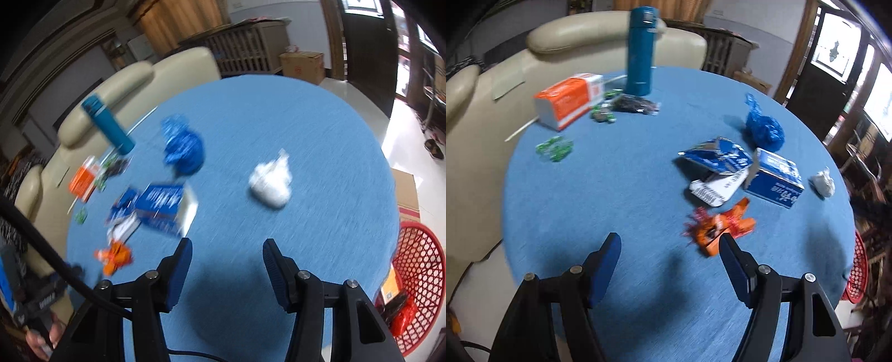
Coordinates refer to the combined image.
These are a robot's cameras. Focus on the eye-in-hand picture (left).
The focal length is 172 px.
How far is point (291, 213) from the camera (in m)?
0.195
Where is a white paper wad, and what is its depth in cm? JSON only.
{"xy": [270, 183], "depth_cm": 18.8}
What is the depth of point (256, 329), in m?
0.133
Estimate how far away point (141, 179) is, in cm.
33.7
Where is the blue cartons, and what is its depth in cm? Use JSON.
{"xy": [161, 206], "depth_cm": 21.7}
